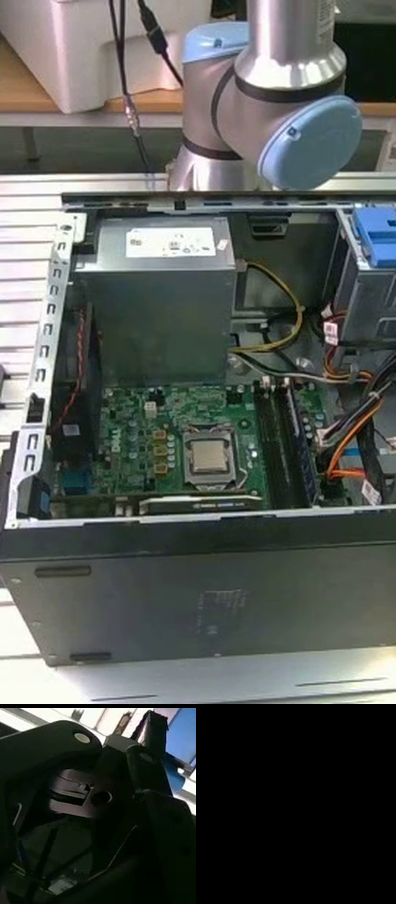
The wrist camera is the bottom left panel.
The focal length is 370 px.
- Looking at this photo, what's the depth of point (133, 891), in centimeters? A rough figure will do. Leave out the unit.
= 8
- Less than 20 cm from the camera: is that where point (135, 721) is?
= nope
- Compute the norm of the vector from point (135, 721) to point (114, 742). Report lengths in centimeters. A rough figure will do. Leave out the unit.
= 22
